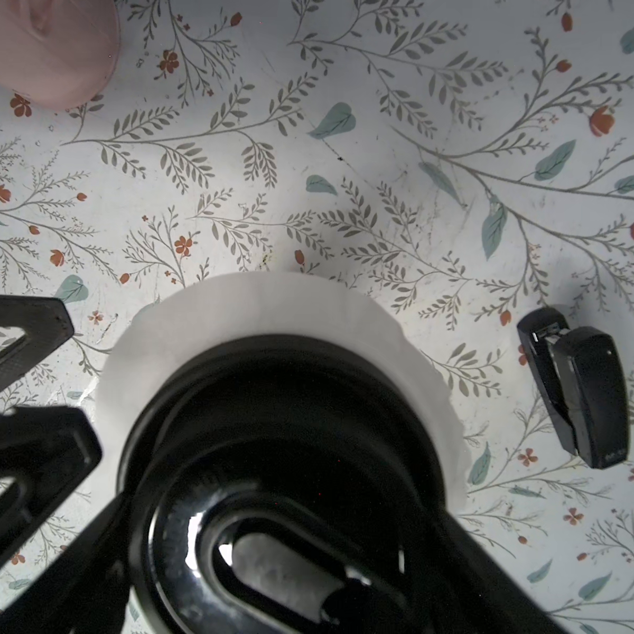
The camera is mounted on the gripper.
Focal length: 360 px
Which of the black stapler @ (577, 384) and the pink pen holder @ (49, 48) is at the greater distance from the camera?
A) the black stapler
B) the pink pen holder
A

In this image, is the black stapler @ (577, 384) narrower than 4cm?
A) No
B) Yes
A

